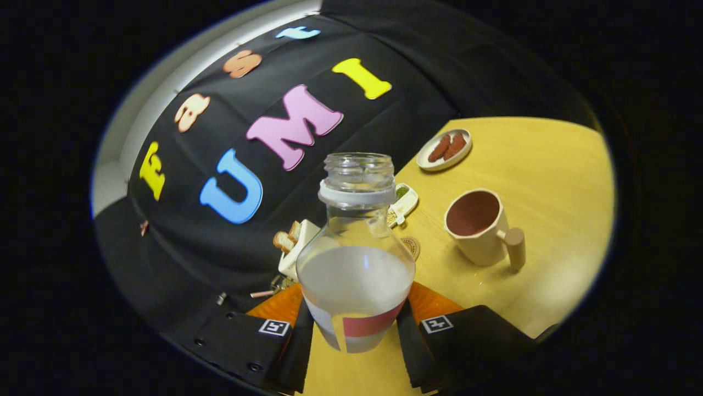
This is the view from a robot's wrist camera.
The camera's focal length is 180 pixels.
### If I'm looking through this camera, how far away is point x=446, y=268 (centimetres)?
26.7 centimetres

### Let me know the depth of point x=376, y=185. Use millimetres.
75 millimetres

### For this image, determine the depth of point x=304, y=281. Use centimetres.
8.3 centimetres

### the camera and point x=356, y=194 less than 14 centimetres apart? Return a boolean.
True

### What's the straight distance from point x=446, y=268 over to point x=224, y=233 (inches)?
36.3 inches

